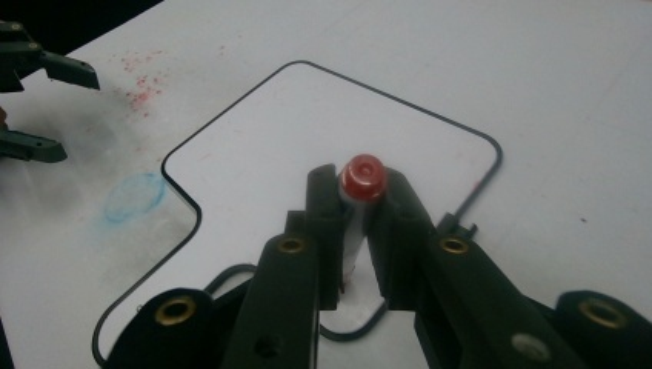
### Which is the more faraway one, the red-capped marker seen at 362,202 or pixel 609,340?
the red-capped marker seen at 362,202

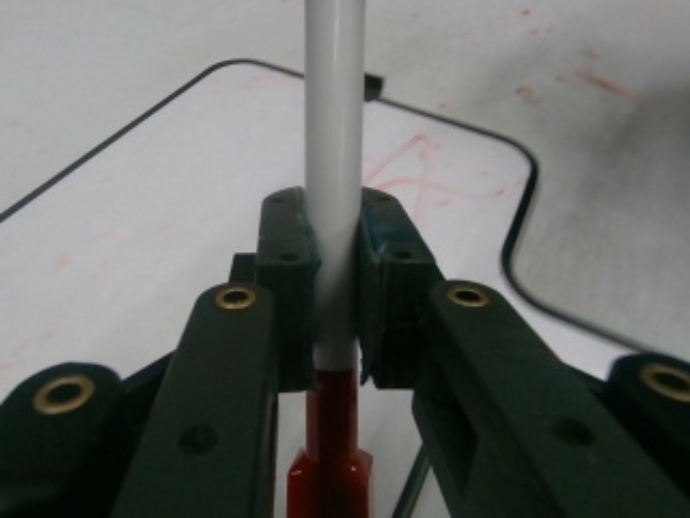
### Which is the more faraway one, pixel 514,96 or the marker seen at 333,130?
pixel 514,96

